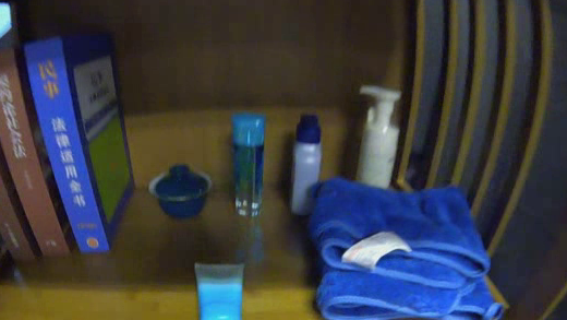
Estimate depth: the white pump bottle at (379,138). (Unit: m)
0.406 m
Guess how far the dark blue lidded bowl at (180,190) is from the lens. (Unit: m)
0.434 m
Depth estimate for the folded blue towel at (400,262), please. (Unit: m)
0.276 m
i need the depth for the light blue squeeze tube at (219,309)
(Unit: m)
0.263 m
